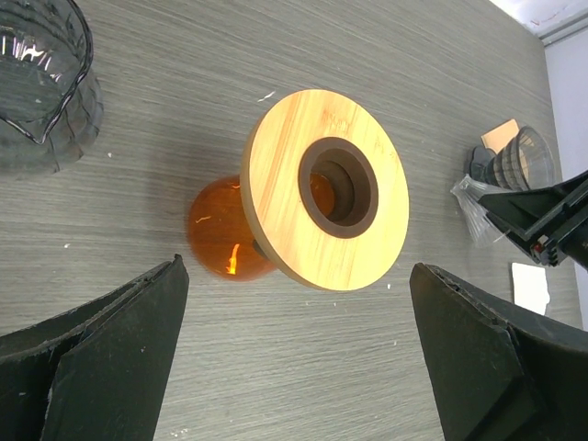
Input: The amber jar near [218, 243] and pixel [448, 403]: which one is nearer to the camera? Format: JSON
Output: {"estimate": "pixel [448, 403]"}
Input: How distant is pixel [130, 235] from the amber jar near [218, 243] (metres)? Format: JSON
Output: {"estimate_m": 0.067}
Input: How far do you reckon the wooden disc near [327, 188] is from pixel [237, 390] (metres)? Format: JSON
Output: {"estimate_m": 0.187}
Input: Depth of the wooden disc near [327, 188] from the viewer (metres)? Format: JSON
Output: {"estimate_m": 0.258}
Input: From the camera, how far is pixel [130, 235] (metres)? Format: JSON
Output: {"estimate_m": 0.300}
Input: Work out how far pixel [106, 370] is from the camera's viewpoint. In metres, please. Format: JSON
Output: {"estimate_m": 0.088}
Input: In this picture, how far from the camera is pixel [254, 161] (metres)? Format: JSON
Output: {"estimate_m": 0.203}
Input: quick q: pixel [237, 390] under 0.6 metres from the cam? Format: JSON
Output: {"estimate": true}
